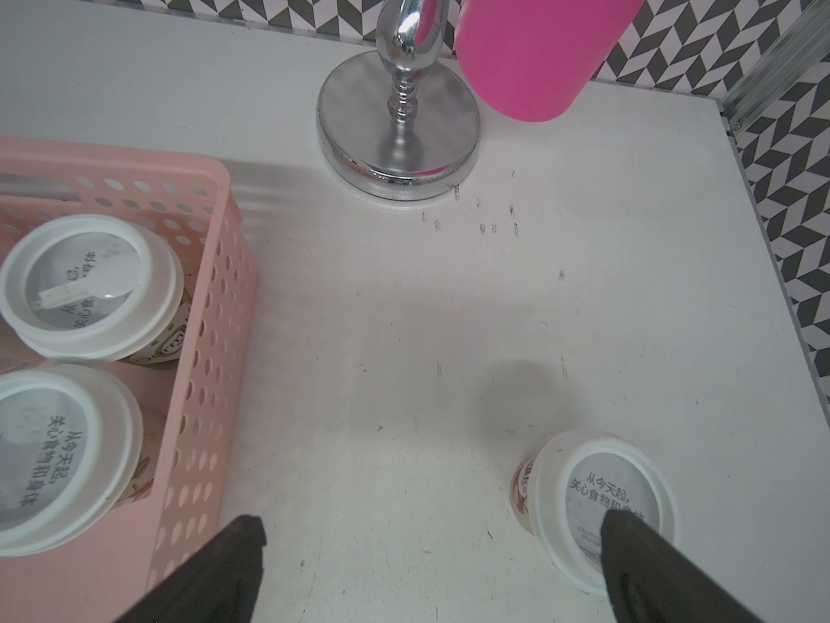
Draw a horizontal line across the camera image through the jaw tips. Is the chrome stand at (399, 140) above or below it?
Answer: In the camera image, the chrome stand at (399, 140) is above the jaw tips.
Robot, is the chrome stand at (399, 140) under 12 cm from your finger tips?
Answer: nope
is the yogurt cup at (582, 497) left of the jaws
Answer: nope
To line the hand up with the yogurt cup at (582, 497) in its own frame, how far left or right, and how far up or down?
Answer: It's 8.5 cm right and 6.7 cm down in the gripper's frame.
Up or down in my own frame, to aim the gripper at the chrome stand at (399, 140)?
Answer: It's up in the gripper's frame.
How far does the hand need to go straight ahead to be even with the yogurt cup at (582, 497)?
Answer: I'd say 6.3 cm.
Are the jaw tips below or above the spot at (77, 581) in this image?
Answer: The jaw tips appear above the spot at (77, 581) in the image.
